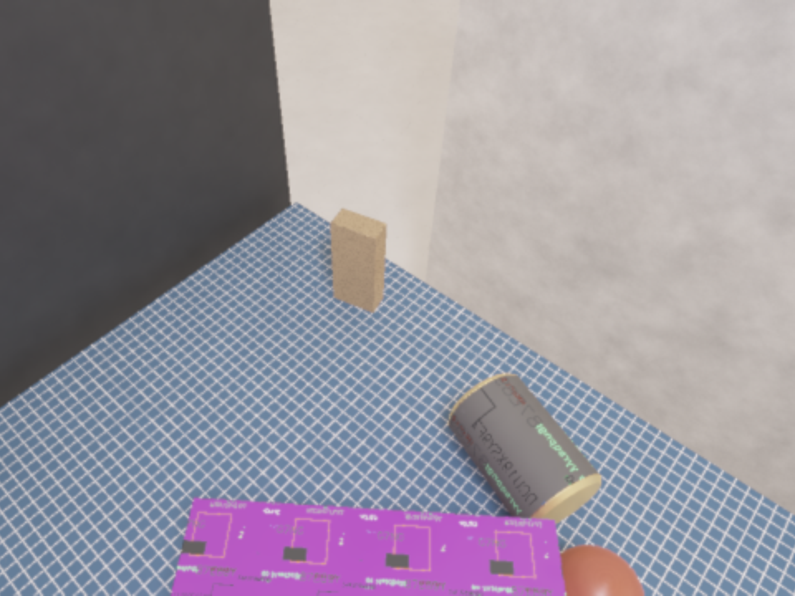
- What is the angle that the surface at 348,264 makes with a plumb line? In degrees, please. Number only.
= 0
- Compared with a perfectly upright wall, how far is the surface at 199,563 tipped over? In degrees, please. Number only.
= 90
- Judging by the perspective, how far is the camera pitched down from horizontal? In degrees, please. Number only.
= 50
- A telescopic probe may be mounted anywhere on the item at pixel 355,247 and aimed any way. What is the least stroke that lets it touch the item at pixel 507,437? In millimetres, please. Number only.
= 153
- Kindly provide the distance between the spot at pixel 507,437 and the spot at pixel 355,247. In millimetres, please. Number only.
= 223
